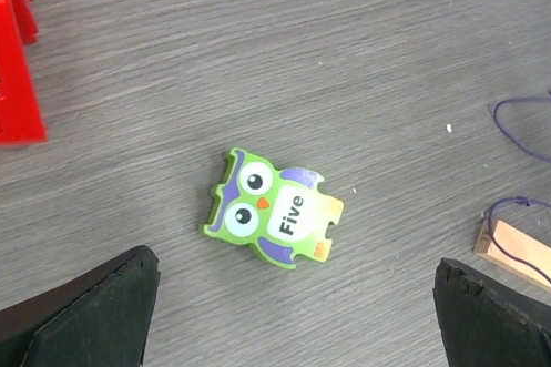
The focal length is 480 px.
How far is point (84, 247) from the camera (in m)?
0.24
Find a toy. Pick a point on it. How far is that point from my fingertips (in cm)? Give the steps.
Where the fingertips would meet: at (294, 267), depth ~ 14.9 cm
Toy: at (274, 213), depth ~ 25.3 cm
Ahead = object depth - fingertip depth = 25.3 - 14.9 = 10.4 cm
Right of the fingertips ~ -1.3 cm
Down from the fingertips ~ -1.6 cm
Distance = sqrt(ahead**2 + right**2 + down**2) = sqrt(10.4**2 + (-1.3)**2 + (-1.6)**2) = 10.6 cm
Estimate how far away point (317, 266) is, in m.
0.28
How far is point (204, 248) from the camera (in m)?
0.26
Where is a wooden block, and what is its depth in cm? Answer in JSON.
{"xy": [518, 243], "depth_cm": 31.2}
